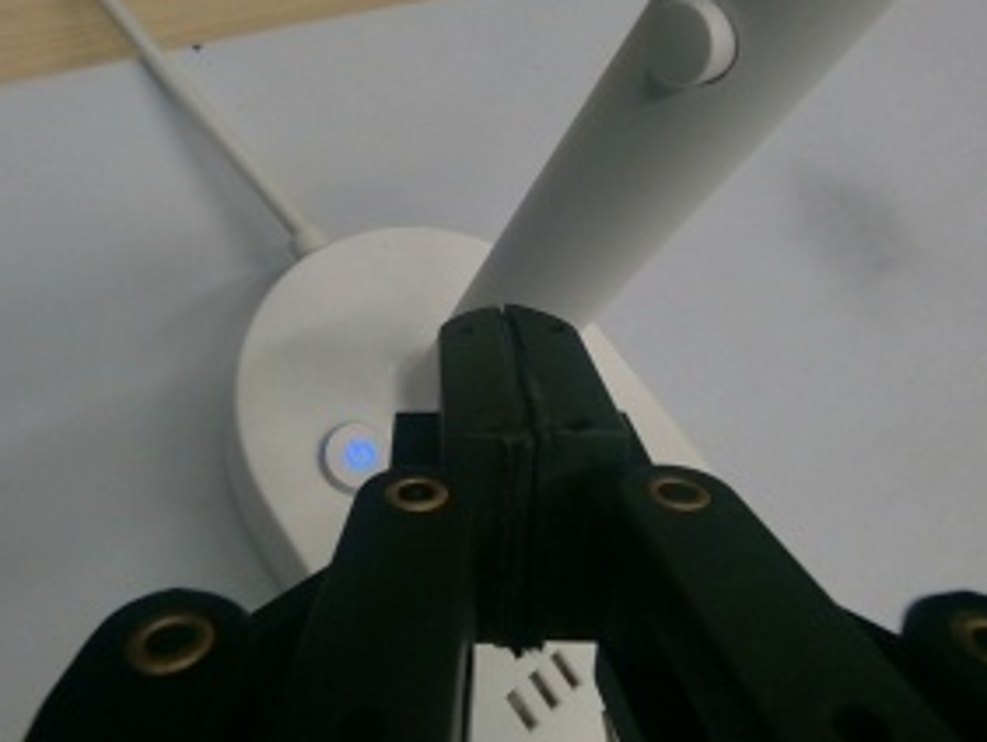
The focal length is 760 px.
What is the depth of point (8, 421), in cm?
17.9
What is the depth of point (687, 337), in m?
0.254
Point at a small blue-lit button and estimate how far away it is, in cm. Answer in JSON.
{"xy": [355, 453], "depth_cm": 16.3}
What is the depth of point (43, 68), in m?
0.252
